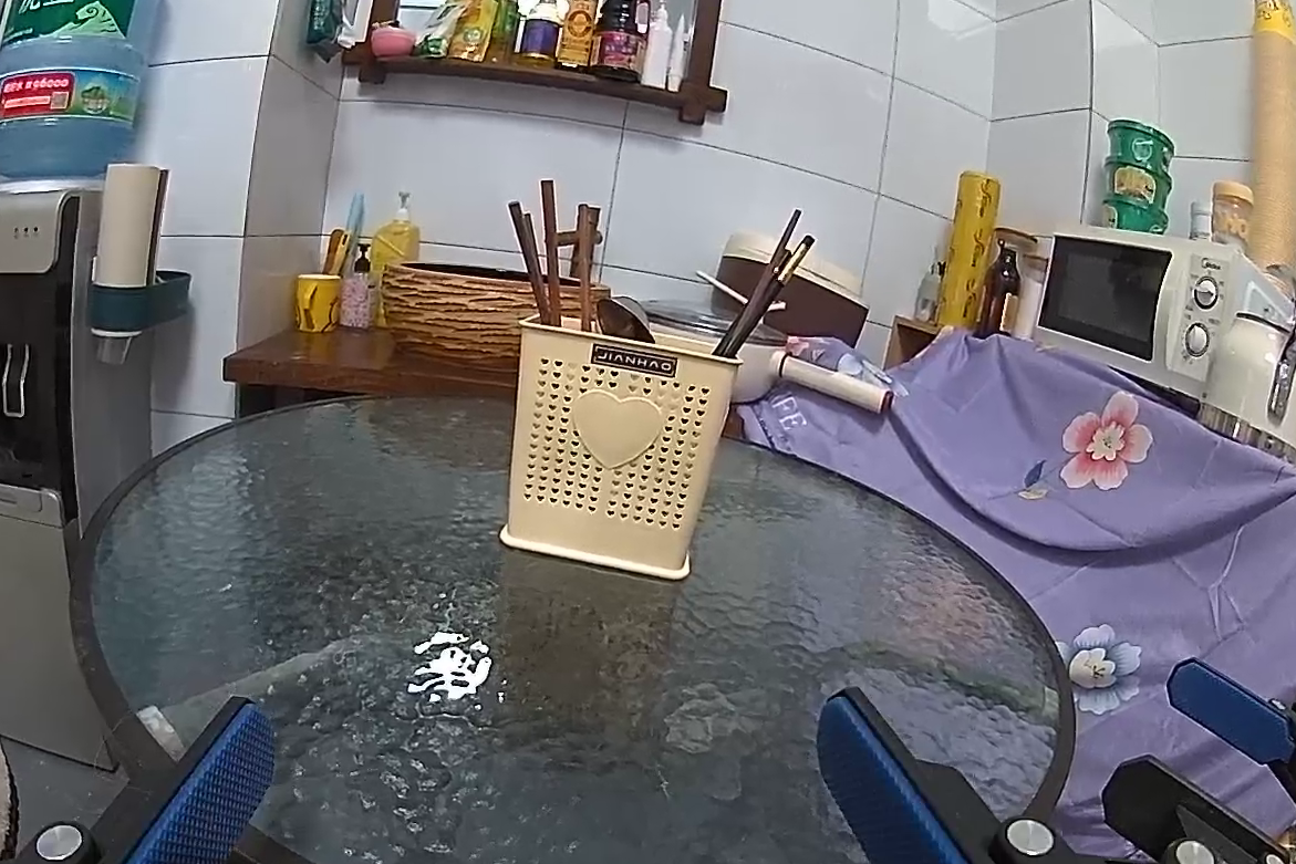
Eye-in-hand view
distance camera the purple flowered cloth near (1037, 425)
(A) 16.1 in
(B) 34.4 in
(B)

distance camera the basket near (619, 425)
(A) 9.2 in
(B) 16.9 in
(B)

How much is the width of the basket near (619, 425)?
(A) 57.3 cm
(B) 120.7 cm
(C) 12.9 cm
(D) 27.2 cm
(C)

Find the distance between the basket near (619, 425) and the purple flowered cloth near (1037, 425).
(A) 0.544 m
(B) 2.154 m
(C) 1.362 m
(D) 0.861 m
(D)

